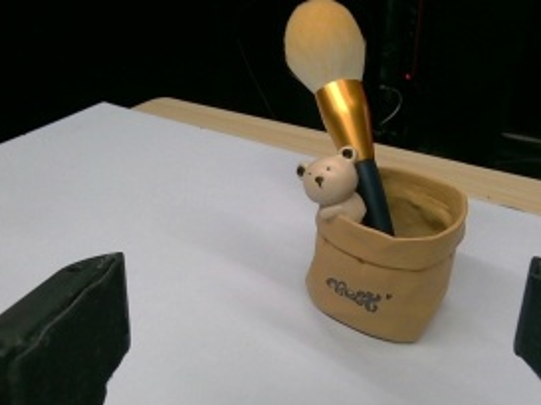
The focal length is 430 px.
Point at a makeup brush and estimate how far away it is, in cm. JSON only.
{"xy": [324, 38], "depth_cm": 22.8}
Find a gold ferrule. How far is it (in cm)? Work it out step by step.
Pixel: (341, 98)
Edge pixels: (325, 126), (369, 115)
Apparent size = √((369 − 325)² + (126 − 115)²) = 45 px
Actual size ≈ 2.5 cm
Depth = focal length × actual size / apparent size = 430 × 2.5 / 45 = 23.9 cm
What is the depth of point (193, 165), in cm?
44.2
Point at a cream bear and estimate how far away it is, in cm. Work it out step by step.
Pixel: (327, 175)
Edge pixels: (325, 157), (336, 215)
Apparent size = √((336 − 325)² + (215 − 157)²) = 59 px
Actual size ≈ 3.0 cm
Depth = focal length × actual size / apparent size = 430 × 3.0 / 59 = 21.9 cm
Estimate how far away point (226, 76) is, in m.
1.414
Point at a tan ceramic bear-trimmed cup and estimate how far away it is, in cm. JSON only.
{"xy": [377, 278], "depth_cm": 22.0}
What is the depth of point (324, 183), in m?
0.210
